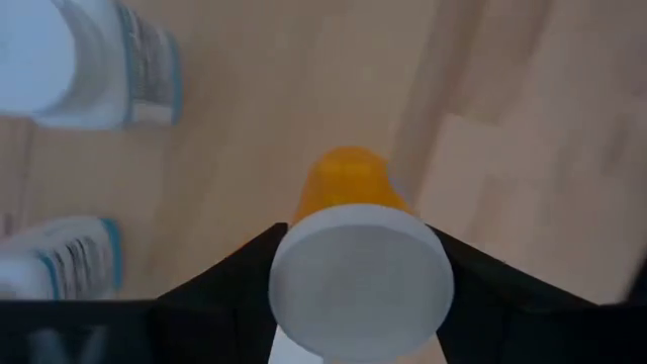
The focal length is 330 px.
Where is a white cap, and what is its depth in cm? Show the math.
Pixel: (362, 277)
Opposite edges: (270, 283), (453, 283)
Size in pixels = 453 - 270 = 183 px
Real size: about 4.2 cm
Distance = focal length * real size / size in pixels = 330 * 4.2 / 183 = 7.6 cm
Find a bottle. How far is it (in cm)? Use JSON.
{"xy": [91, 77], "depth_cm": 10.8}
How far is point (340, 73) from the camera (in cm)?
18.4
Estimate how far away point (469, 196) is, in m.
0.250
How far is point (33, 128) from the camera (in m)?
0.181
